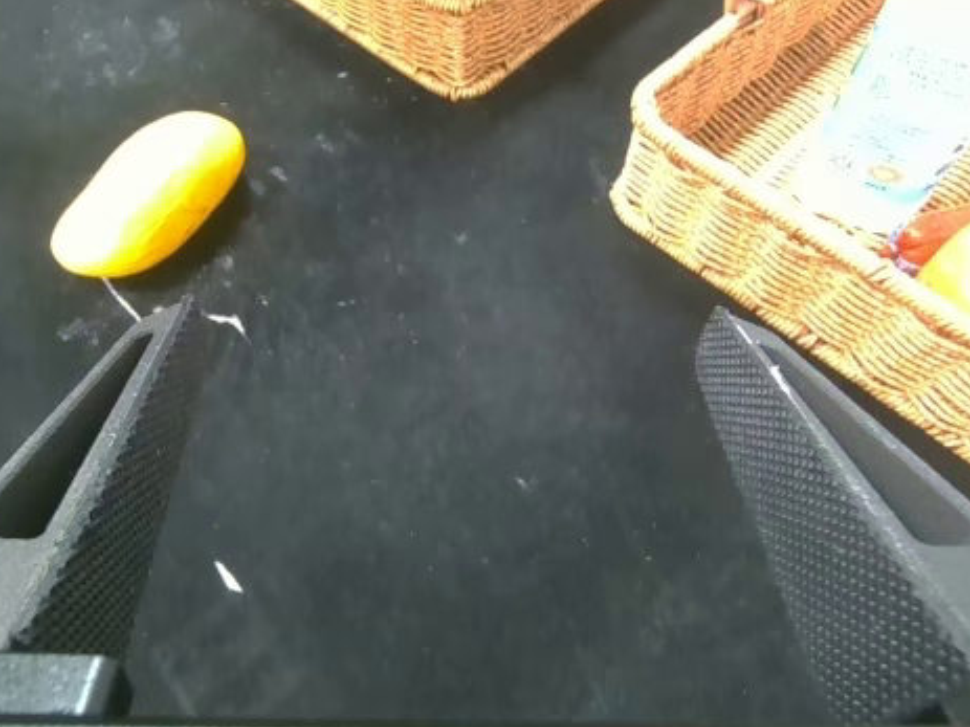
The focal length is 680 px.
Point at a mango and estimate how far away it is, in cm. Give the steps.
Pixel: (149, 191)
Endpoints: (73, 273), (226, 120)
Size in pixels = √((226 - 73)² + (273 - 120)²) = 216 px
Real size ≈ 11.9 cm
Distance = focal length × real size / size in pixels = 680 × 11.9 / 216 = 37.5 cm
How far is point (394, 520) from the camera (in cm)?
30.6
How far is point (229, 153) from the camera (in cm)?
38.3
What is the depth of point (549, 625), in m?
0.278
